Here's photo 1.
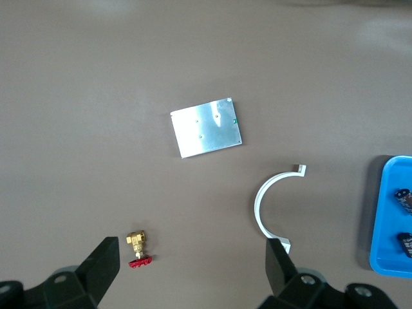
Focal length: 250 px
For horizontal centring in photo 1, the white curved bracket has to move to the left.
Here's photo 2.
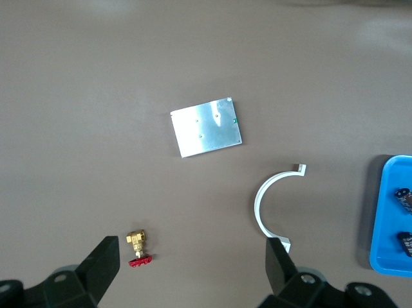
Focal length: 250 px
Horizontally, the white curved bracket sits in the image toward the right.
